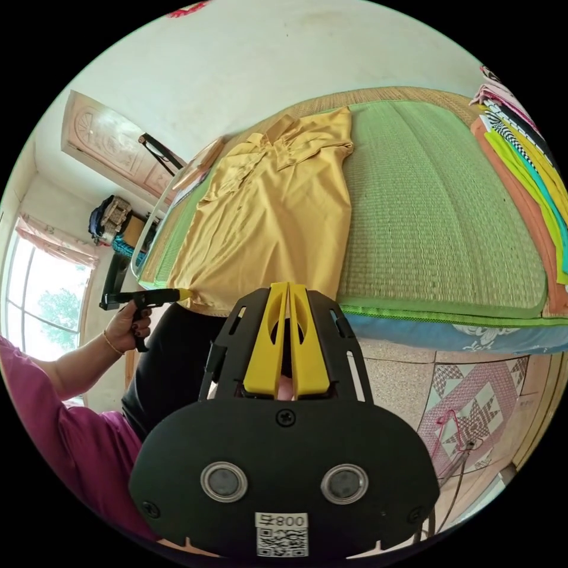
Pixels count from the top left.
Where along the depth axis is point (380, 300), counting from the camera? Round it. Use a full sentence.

In this image, the depth of point (380, 300) is roughly 7 inches.

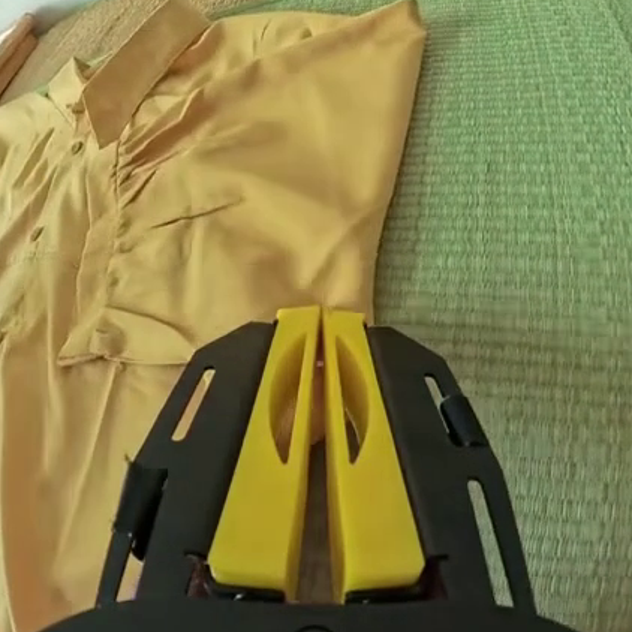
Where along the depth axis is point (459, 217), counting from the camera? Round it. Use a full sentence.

In this image, the depth of point (459, 217) is roughly 8 inches.

